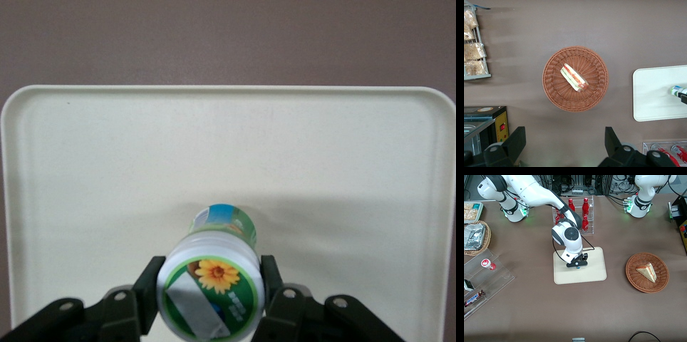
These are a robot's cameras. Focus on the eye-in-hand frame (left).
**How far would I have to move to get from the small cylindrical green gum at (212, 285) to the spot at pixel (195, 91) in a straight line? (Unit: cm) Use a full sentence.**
In the real scene, the small cylindrical green gum at (212, 285) and the spot at pixel (195, 91) are separated by 16.5 cm, point to point.

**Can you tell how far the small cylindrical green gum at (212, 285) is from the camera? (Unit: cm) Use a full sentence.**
The small cylindrical green gum at (212, 285) has a depth from the camera of 12.8 cm.

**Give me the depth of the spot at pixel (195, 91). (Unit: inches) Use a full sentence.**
Looking through the camera, the spot at pixel (195, 91) is about 9.3 in away.

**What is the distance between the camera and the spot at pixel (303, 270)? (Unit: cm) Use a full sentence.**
The spot at pixel (303, 270) is at a depth of 24.3 cm.

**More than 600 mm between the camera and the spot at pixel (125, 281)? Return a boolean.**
false

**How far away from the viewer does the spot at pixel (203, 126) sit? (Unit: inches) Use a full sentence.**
Relative to the camera, the spot at pixel (203, 126) sits at a depth of 9.4 in.

